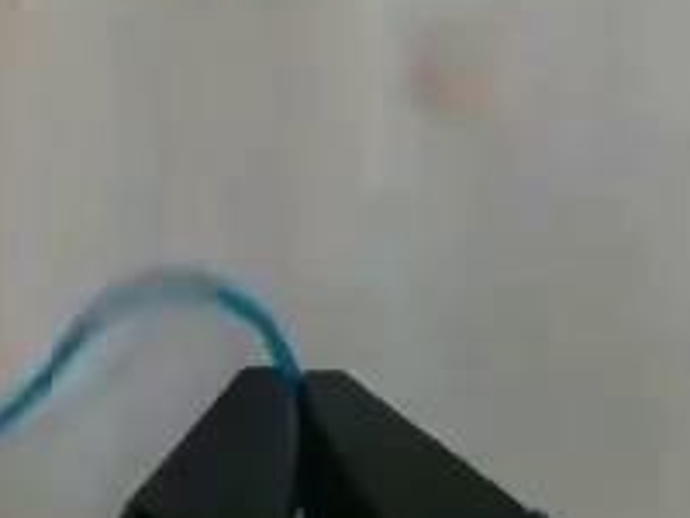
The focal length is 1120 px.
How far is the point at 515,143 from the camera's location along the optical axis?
0.142 meters

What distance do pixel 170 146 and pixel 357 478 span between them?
0.220ft

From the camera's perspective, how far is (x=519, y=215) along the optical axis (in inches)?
5.53

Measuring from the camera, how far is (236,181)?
13.9 cm

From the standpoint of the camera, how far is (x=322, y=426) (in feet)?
0.304

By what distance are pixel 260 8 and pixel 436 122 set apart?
26 mm

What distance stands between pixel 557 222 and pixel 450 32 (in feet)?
0.089

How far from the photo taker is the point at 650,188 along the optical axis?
142 mm

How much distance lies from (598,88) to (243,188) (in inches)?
1.80

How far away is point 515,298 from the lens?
0.139 meters

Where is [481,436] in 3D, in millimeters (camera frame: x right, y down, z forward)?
(16, 21, 137)

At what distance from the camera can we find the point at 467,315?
138 millimetres

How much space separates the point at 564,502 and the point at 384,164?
0.149ft

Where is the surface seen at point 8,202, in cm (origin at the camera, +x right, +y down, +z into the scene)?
(-4.2, -0.7, 13.6)

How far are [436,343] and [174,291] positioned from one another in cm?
3.2

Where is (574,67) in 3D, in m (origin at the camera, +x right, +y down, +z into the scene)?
(0.028, -0.024, 0.143)

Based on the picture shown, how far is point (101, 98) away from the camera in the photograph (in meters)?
0.139

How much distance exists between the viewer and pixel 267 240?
138mm
